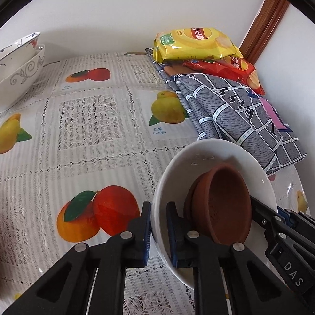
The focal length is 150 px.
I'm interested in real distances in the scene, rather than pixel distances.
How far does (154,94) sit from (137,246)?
20.6 cm

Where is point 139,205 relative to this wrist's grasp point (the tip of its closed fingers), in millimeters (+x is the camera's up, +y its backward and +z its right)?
(-2, -9, -17)

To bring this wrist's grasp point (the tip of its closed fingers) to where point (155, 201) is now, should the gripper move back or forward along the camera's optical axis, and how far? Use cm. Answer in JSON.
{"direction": "back", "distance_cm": 4.5}

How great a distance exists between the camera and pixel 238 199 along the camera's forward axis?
11.9 cm

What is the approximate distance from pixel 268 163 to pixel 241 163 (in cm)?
3.6

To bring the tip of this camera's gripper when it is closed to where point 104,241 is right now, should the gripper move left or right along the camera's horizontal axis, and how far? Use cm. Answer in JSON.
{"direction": "left", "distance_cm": 4.9}

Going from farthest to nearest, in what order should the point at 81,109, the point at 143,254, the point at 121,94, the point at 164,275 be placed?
the point at 121,94 > the point at 81,109 > the point at 164,275 > the point at 143,254

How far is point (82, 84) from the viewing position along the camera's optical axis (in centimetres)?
20.5

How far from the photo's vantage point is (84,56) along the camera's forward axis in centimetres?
26.3

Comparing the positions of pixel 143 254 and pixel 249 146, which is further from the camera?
pixel 249 146

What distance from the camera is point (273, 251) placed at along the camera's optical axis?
0.065 metres

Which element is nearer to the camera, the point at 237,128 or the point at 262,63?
the point at 237,128

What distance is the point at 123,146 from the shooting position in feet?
0.540

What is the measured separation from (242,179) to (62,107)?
0.769 feet

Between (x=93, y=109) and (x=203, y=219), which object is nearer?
(x=203, y=219)

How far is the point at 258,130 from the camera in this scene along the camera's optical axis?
0.209 metres

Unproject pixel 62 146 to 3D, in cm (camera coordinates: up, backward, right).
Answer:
(1.5, -14.7, -10.9)

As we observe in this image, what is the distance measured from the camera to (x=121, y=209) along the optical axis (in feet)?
0.431

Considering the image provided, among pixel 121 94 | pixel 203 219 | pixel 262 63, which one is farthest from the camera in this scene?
pixel 262 63

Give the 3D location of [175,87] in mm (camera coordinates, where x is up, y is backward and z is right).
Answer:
(118, -229, 29)

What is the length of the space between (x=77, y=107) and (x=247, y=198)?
0.228m

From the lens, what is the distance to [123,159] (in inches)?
6.17

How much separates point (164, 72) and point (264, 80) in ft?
1.293

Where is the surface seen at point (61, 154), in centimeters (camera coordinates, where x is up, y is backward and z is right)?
(0.6, -14.2, -10.8)

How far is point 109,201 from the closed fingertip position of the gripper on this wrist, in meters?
0.047

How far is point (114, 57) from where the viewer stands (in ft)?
0.903

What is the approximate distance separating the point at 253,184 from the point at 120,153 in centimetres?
14.5
